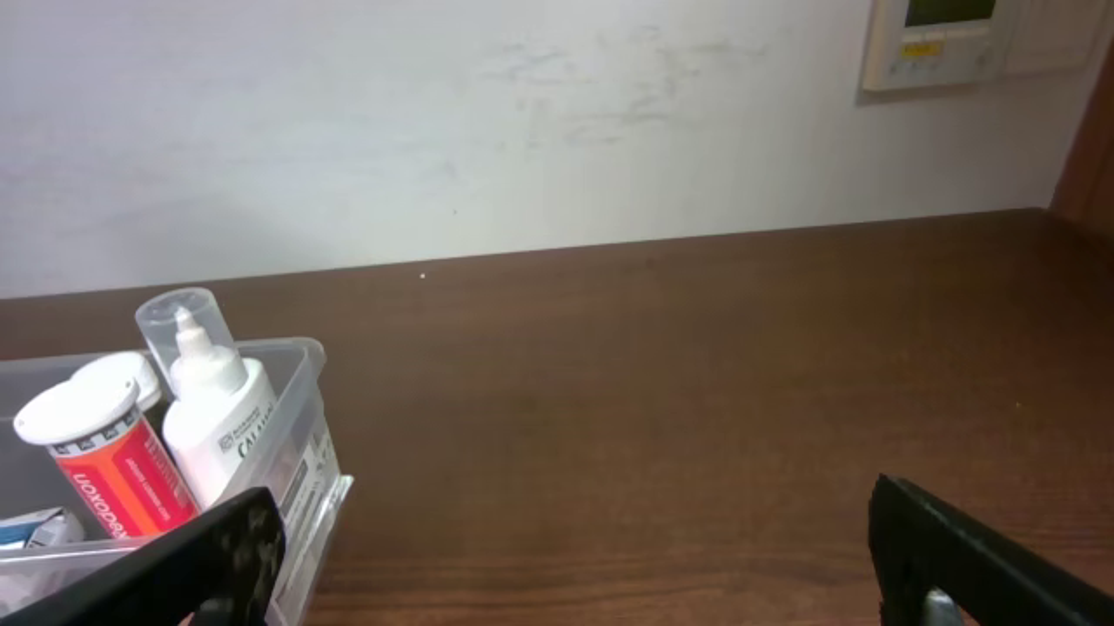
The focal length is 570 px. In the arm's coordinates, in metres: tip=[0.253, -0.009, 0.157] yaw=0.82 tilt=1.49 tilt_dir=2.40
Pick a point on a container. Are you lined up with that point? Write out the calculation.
Container: pixel (291, 357)
Where the gripper would land if lowered straight down: below the picture
Gap right in the picture ≈ -0.141 m
Gap up in the picture ≈ 0.173 m
Picture right, in the arm's axes = (cos(yaw), sin(yaw)) = (cos(0.82), sin(0.82)) = (0.682, 0.731)
Picture up, in the arm's axes = (-sin(yaw), cos(yaw)) = (-0.731, 0.682)
Move = gap right · picture right + gap up · picture up = -0.141 · (0.682, 0.731) + 0.173 · (-0.731, 0.682) = (-0.223, 0.015) m
Goal = tip + move = (0.253, -0.009) + (-0.223, 0.015) = (0.030, 0.006) m
Distance to move = √((-0.223)² + 0.015²) = 0.224 m
Lined up (within 0.02 m)? 0.224 ≥ 0.02, so no
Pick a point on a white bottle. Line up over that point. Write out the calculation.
White bottle: pixel (218, 416)
Where the gripper would land if lowered straight down: below the picture
Gap right in the picture ≈ -0.152 m
Gap up in the picture ≈ 0.123 m
Picture right, in the arm's axes = (cos(yaw), sin(yaw)) = (cos(0.82), sin(0.82)) = (0.682, 0.731)
Picture up, in the arm's axes = (-sin(yaw), cos(yaw)) = (-0.731, 0.682)
Move = gap right · picture right + gap up · picture up = -0.152 · (0.682, 0.731) + 0.123 · (-0.731, 0.682) = (-0.194, -0.027) m
Goal = tip + move = (0.253, -0.009) + (-0.194, -0.027) = (0.059, -0.036) m
Distance to move = √((-0.194)² + (-0.027)²) = 0.196 m
Lined up before moving (within 0.02 m)? 0.196 ≥ 0.02, so no
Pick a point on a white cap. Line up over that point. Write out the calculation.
White cap: pixel (79, 406)
Where the gripper would land if lowered straight down: below the picture
Gap right in the picture ≈ -0.168 m
Gap up in the picture ≈ 0.086 m
Picture right, in the arm's axes = (cos(yaw), sin(yaw)) = (cos(0.82), sin(0.82)) = (0.682, 0.731)
Picture up, in the arm's axes = (-sin(yaw), cos(yaw)) = (-0.731, 0.682)
Move = gap right · picture right + gap up · picture up = -0.168 · (0.682, 0.731) + 0.086 · (-0.731, 0.682) = (-0.177, -0.064) m
Goal = tip + move = (0.253, -0.009) + (-0.177, -0.064) = (0.076, -0.073) m
Distance to move = √((-0.177)² + (-0.064)²) = 0.188 m
Lined up before moving (within 0.02 m)? 0.188 ≥ 0.02, so no
